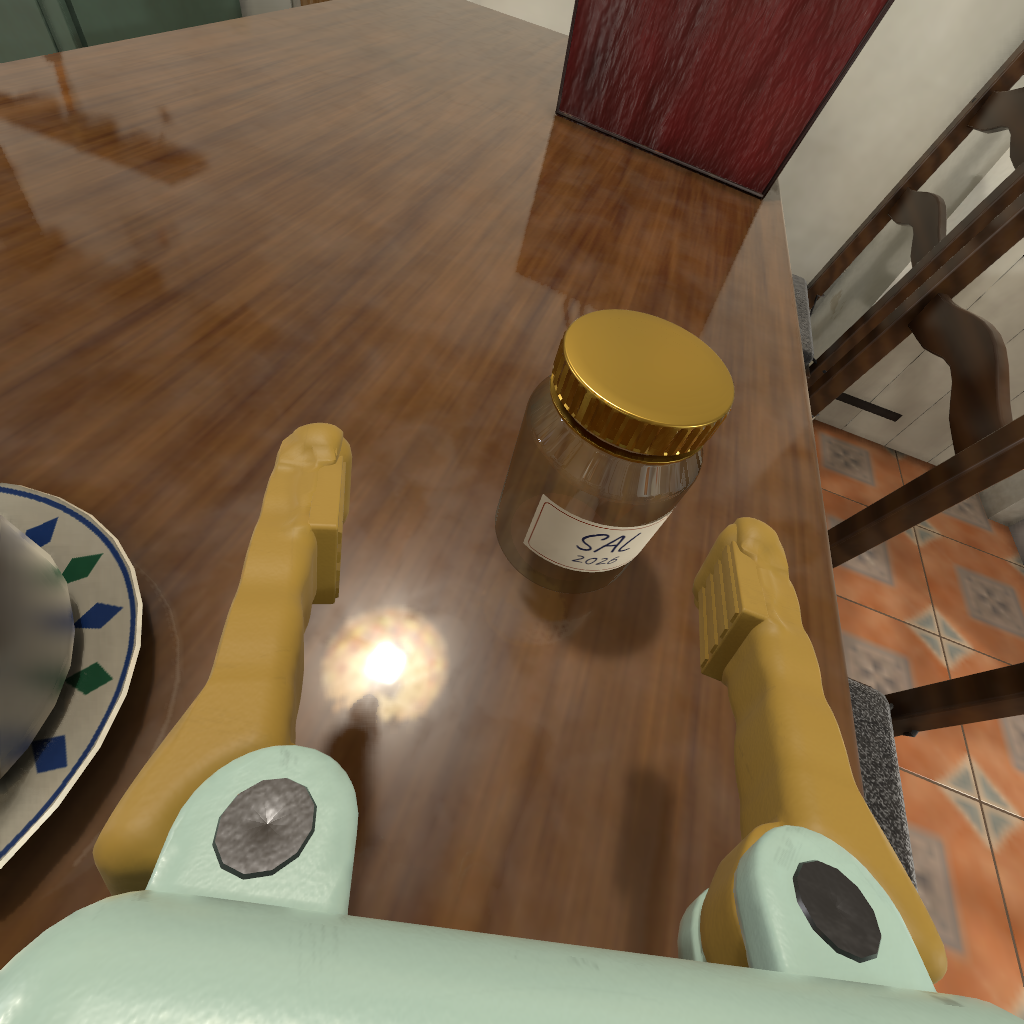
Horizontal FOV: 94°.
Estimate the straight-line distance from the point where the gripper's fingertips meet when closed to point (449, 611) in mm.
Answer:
118

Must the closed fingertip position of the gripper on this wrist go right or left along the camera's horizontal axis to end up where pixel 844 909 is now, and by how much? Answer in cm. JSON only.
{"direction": "right", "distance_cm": 3.2}

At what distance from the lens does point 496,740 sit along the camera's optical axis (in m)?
0.21

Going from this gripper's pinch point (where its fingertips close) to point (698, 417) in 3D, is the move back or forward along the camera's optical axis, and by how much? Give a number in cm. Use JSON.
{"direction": "forward", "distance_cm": 3.0}

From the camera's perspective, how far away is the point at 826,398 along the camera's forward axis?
2.918 feet

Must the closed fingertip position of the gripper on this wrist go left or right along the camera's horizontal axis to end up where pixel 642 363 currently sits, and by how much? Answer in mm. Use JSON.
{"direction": "right", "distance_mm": 42}

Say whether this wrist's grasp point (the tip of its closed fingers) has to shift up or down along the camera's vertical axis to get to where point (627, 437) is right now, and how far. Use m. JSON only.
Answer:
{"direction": "up", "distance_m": 0.027}

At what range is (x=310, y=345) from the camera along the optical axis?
12.89 inches

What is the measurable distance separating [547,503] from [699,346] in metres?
0.09

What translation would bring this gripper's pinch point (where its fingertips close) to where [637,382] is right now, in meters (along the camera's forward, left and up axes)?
(0.035, -0.038, 0.047)

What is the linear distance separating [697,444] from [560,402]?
0.05 meters

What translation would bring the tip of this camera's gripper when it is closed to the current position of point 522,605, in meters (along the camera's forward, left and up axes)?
(0.110, 0.001, -0.047)

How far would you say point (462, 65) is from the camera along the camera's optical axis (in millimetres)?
782

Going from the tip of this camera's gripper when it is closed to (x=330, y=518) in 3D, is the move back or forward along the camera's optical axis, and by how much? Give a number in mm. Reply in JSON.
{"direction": "back", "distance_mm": 40}

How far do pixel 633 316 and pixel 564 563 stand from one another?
0.11 meters

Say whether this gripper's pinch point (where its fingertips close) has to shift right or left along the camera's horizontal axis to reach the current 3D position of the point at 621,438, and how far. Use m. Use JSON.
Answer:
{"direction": "right", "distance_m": 0.032}

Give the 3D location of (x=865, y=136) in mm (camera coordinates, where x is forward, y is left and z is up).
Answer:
(1267, -935, 993)

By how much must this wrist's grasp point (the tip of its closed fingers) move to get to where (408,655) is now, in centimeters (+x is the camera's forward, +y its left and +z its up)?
(8.5, 5.4, -6.5)

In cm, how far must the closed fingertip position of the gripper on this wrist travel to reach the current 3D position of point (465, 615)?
11.7

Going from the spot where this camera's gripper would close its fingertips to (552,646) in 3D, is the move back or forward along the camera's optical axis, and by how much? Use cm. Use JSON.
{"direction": "forward", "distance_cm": 10.1}
